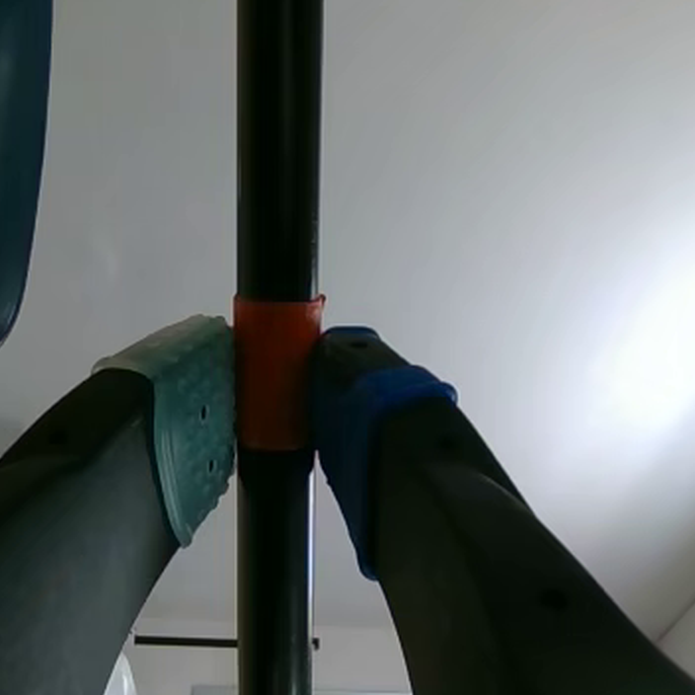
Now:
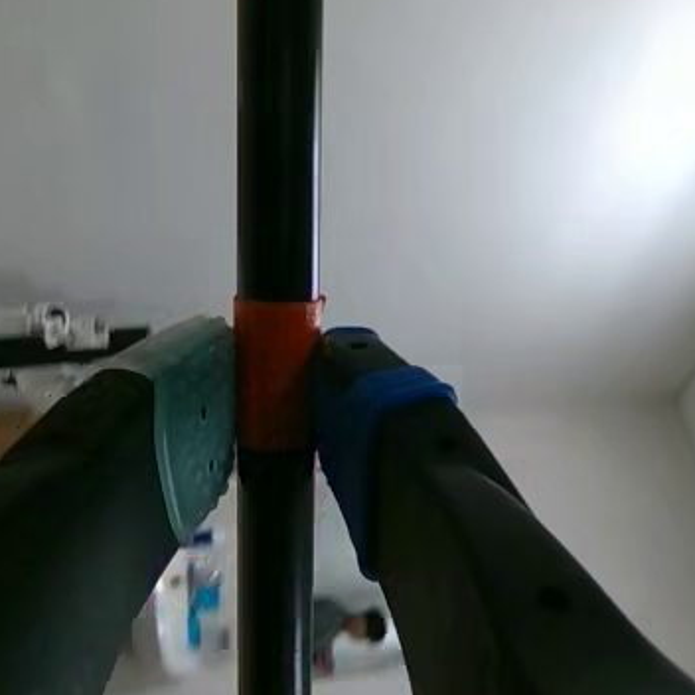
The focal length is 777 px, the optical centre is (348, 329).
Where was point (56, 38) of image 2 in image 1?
[103, 214]
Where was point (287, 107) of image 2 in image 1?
on the gripper
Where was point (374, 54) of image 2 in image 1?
[393, 269]
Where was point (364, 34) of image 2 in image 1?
[386, 250]
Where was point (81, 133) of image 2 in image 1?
[107, 300]
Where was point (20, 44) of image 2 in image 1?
[69, 214]
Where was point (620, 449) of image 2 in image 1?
hidden
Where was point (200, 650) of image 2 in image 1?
out of view
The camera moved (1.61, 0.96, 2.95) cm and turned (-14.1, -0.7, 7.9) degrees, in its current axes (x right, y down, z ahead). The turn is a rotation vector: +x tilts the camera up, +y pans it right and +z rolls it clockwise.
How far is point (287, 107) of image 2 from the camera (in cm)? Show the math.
Match in image 1: it moves with the camera, so can't triangulate
Depth ≈ 10.8 cm
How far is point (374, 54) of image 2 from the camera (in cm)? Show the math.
Match in image 1: (393, 269)
Lens distortion: small
With the camera's turn undone = (393, 269) rotated by (14.1, 0.7, -7.9) degrees = (382, 63)
Shift in y = 63 - 54 = 9 px, too small to triangulate
Depth ≈ 143.2 cm
